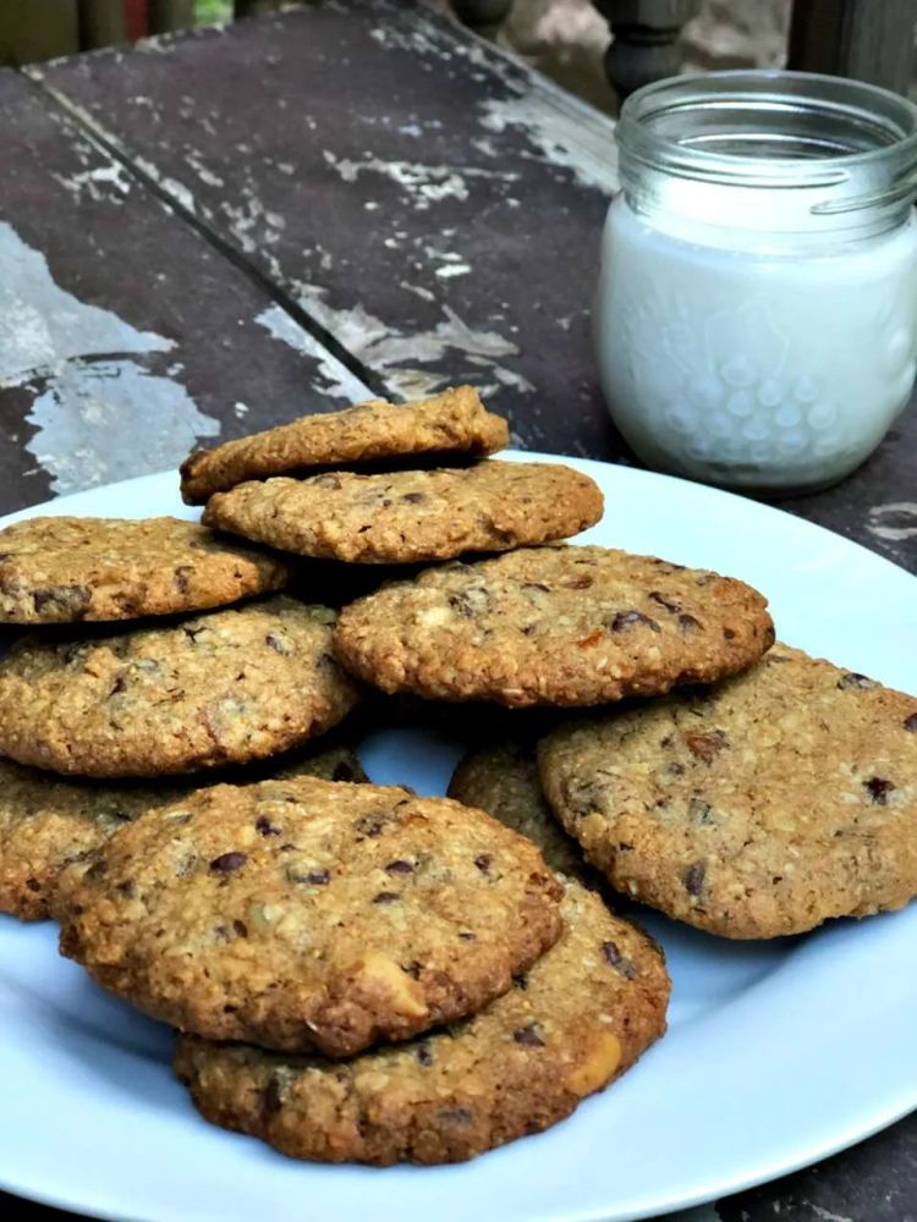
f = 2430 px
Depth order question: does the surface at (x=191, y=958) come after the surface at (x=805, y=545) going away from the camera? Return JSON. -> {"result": false}
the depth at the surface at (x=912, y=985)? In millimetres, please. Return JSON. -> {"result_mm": 374}
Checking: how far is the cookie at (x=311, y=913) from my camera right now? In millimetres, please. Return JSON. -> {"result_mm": 358}
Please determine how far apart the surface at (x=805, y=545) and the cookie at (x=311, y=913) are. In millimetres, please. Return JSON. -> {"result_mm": 151}
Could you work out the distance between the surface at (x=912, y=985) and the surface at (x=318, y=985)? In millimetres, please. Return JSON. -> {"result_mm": 94}
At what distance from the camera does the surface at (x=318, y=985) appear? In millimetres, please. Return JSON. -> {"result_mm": 349}
